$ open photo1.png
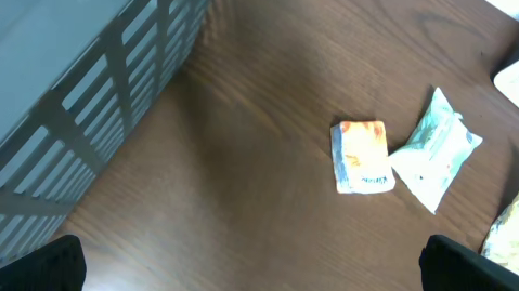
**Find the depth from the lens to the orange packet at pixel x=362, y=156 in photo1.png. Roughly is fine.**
The orange packet at pixel x=362, y=156 in photo1.png sits about 37 centimeters away.

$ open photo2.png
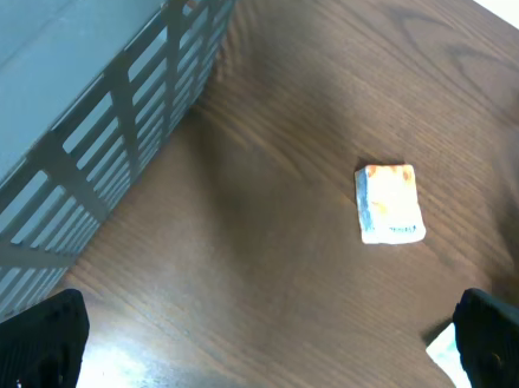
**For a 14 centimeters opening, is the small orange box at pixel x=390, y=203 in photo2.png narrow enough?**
Yes

